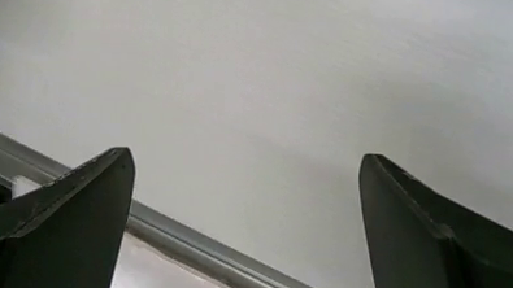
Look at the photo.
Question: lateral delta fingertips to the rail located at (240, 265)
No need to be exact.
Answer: 14 mm left.

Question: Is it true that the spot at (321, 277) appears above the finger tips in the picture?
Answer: No.

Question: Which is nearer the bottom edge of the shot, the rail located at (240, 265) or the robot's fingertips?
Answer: The rail located at (240, 265).

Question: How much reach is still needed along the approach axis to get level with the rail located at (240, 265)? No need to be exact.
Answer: 70 mm.

